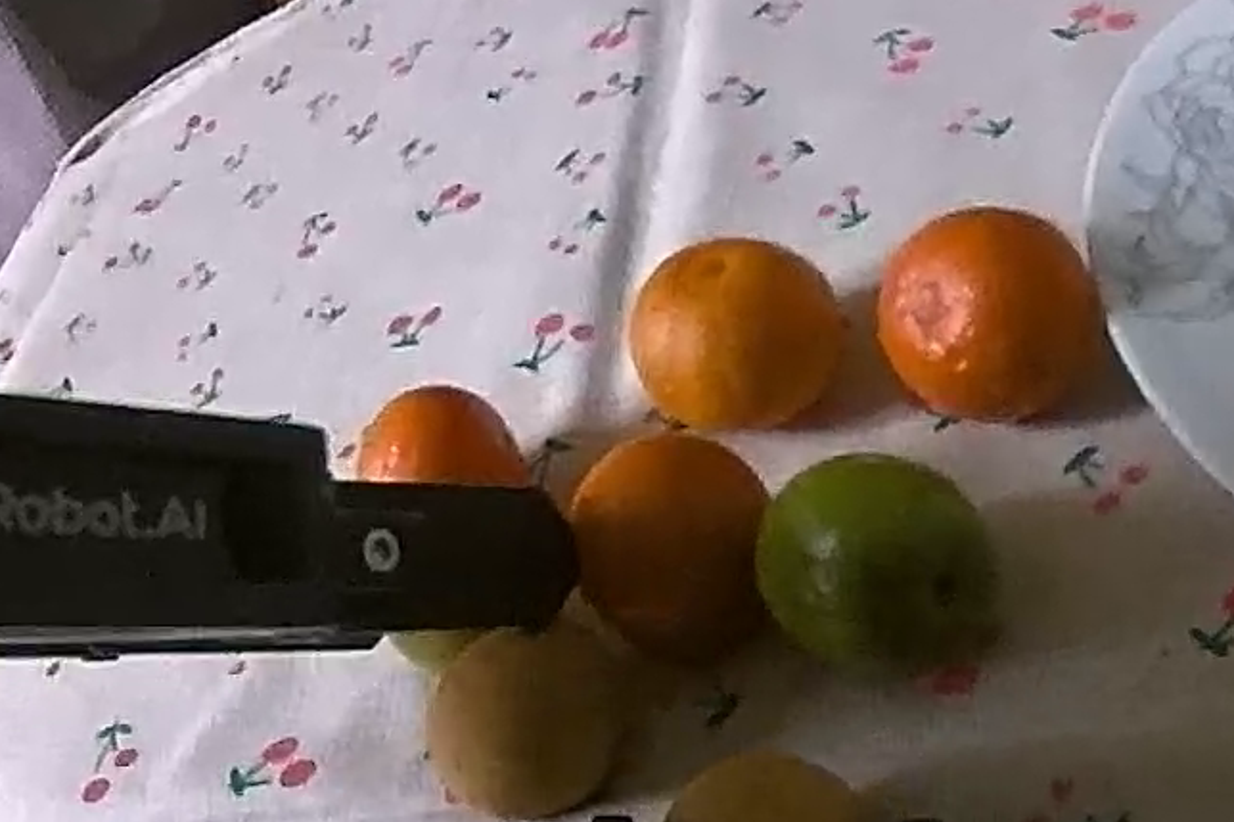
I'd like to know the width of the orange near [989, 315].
3.4 cm
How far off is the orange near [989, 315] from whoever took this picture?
20.5 cm
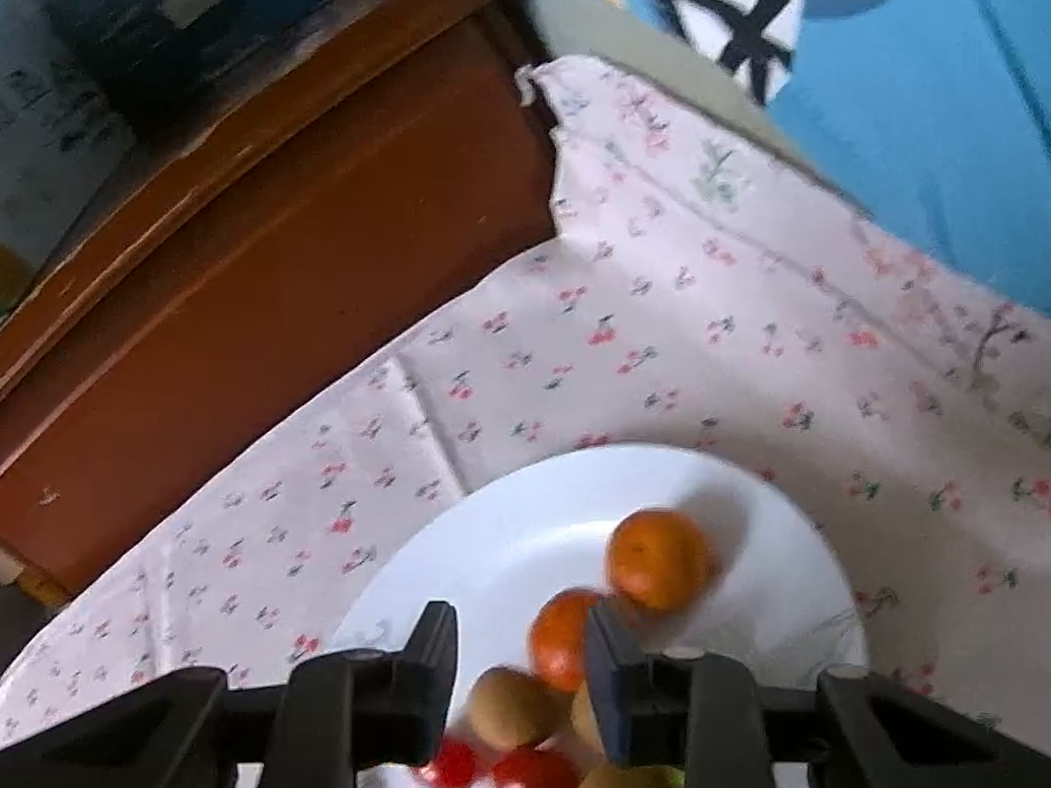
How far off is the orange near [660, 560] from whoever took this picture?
22.7 cm
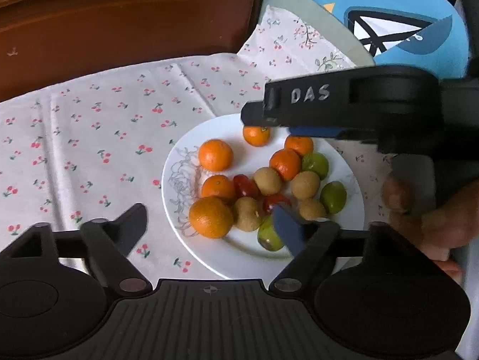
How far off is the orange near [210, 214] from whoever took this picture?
19.3 cm
